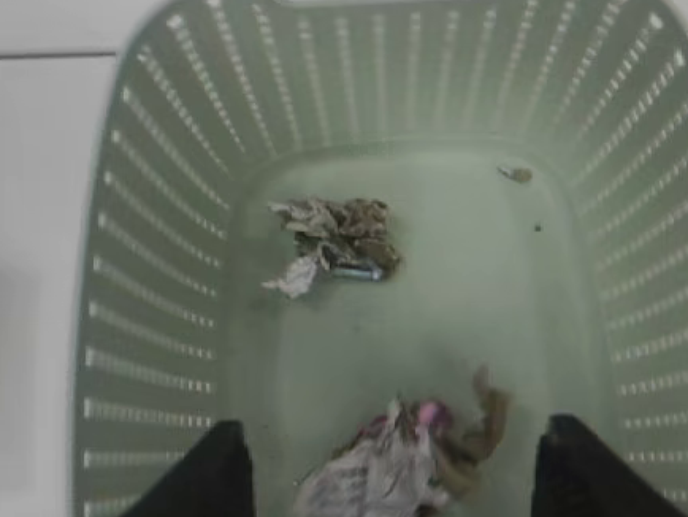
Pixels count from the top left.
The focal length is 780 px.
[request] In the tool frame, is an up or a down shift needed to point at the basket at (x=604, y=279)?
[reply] Down
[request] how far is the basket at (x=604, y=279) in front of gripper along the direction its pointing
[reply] 13.0 cm
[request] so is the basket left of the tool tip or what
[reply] Nope
